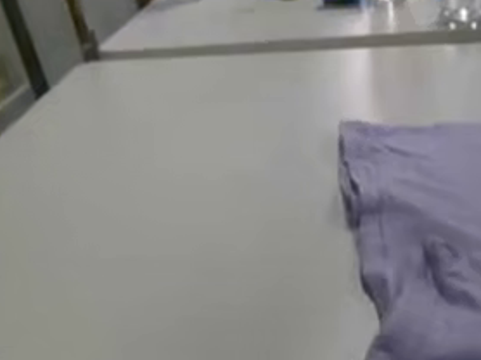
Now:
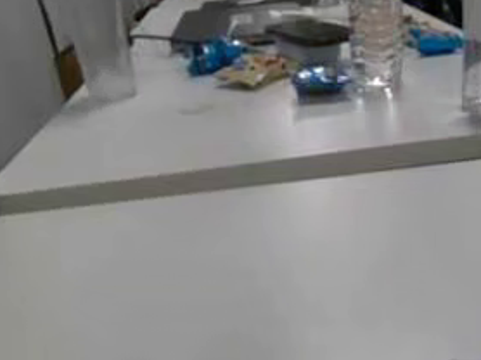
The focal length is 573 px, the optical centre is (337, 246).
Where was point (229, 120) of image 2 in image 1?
[268, 17]
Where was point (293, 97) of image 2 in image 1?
[320, 5]
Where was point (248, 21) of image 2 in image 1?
out of view
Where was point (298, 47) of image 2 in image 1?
out of view
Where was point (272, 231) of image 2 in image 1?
[281, 75]
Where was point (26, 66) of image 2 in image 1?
out of view
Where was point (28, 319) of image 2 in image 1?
[132, 107]
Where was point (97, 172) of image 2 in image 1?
[173, 43]
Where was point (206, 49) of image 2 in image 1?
out of view
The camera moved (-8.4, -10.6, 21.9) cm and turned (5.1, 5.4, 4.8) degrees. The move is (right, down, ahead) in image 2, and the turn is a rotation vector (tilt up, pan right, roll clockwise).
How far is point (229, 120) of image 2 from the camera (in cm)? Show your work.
Match in image 1: (268, 17)
Lens distortion: small
Corrected for the turn = (268, 17) rotated by (-5.1, -5.4, -4.8) degrees = (199, 80)
Parallax in y = 80 - 120 = -40 px
Pixels from centre = 80 - 246 = -166 px
Depth = (focal length · move down - pixels from centre · move ahead) / parallax = (573 · (-10.6) - (-166) · 21.9) / (-40) = (-6073.8 - (-3635.4)) / (-40) = -2438.4 / (-40) = 61.0 cm
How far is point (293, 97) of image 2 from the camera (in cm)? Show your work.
Match in image 1: (320, 5)
Lens distortion: small
Corrected for the turn = (320, 5) rotated by (-5.1, -5.4, -4.8) degrees = (249, 66)
Parallax in x = 249 - 293 = -44 px
Pixels from centre = 249 - 337 = -88 px
Depth = (focal length · move right - pixels from centre · move ahead) / parallax = (573 · (-8.4) - (-88) · 21.9) / (-44) = (-4813.2 - (-1927.2)) / (-44) = -2886 / (-44) = 65.6 cm
